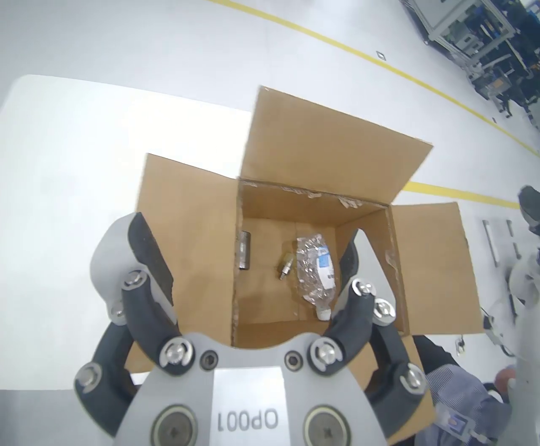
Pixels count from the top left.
> Of the two, the spot at pixel 268,180 and the spot at pixel 158,133, which one is farther back? Answer in a sentence.
In this photo, of the spot at pixel 268,180 and the spot at pixel 158,133, the more distant one is the spot at pixel 158,133.
> Of the two, the small brass fitting at 285,267 and the spot at pixel 282,131, which one is farther back? Answer in a sentence.
In this photo, of the small brass fitting at 285,267 and the spot at pixel 282,131, the more distant one is the small brass fitting at 285,267.
> Of the two, the spot at pixel 466,168 and the spot at pixel 452,44, which one is farther back? Answer in a sentence.
In this photo, of the spot at pixel 466,168 and the spot at pixel 452,44, the more distant one is the spot at pixel 452,44.
> Of the two, the spot at pixel 82,319 and the spot at pixel 429,356, which one is farther back? Answer in a sentence.
In this photo, of the spot at pixel 82,319 and the spot at pixel 429,356, the more distant one is the spot at pixel 429,356.
> How far apart are the small brass fitting at 285,267 and the spot at pixel 82,319 in real space, point to point? [cm] A rough figure will do. Answer in a sentence.
distance from the small brass fitting at 285,267 to the spot at pixel 82,319 is roughly 37 centimetres
